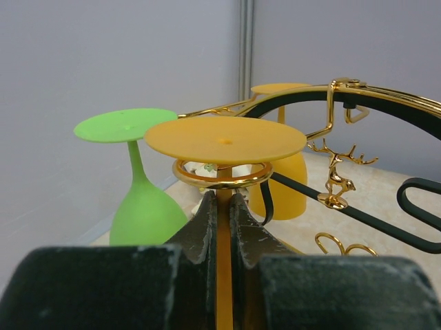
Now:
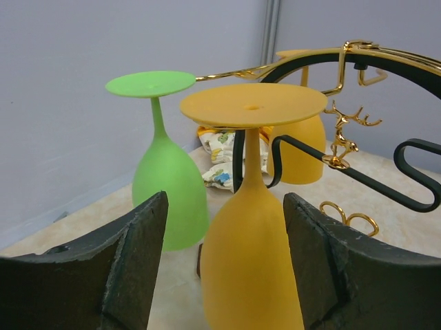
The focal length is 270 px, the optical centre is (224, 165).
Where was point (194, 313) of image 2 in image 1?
out of view
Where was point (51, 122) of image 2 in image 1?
[18, 174]
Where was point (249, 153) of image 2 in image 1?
moved
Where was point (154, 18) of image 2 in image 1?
[125, 48]
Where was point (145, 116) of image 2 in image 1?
[125, 151]
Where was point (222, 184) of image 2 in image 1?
hidden
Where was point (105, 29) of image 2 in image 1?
[73, 67]
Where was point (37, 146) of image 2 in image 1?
[3, 203]
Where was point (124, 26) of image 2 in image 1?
[93, 61]
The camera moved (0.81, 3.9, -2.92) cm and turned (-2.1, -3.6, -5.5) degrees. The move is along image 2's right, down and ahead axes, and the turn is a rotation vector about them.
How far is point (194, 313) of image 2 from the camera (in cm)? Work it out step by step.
In image 1: out of view, so can't triangulate
Depth ≈ 31.1 cm
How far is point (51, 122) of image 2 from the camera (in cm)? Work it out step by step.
In image 1: (18, 174)
Lens distortion: small
With the camera's turn undone = (18, 174) rotated by (2.1, 3.6, 5.5) degrees = (44, 146)
Shift in y = 146 − 122 = 24 px
Pixels from centre = 146 − 165 = -19 px
Depth = (focal length × move down − pixels from centre × move ahead) / shift = (270 × 3.9 − (-19) × (-2.92)) / 24 = (1053 − 55.48) / 24 = 997.52 / 24 = 41.6 cm
